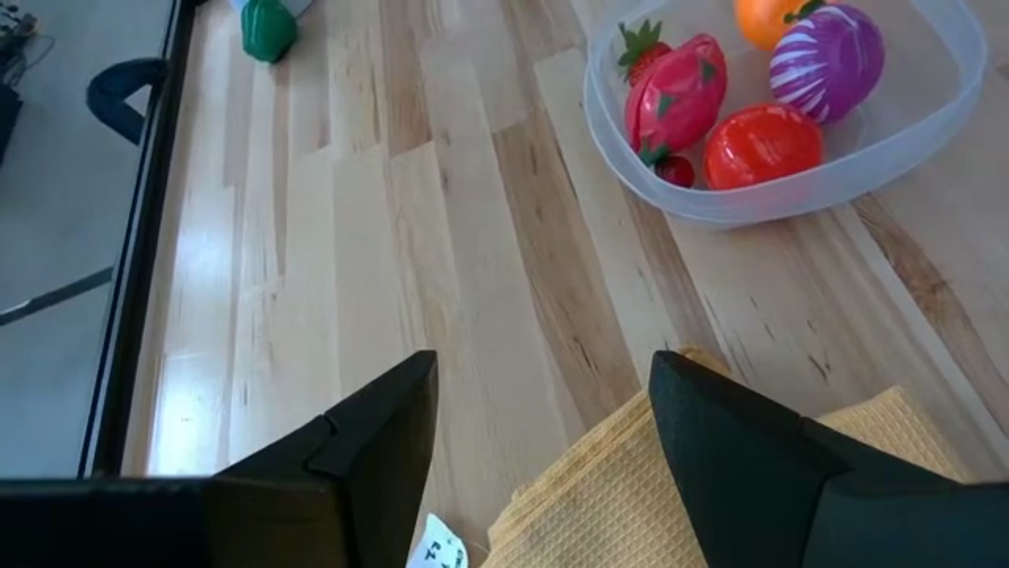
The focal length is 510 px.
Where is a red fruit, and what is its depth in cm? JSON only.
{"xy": [673, 168], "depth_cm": 29.4}
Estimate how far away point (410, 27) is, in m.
0.465
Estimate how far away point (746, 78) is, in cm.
32.0
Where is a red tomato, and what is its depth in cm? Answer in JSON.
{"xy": [765, 142], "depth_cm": 25.1}
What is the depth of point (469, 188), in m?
0.362
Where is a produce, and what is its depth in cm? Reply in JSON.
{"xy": [828, 52], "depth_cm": 24.5}
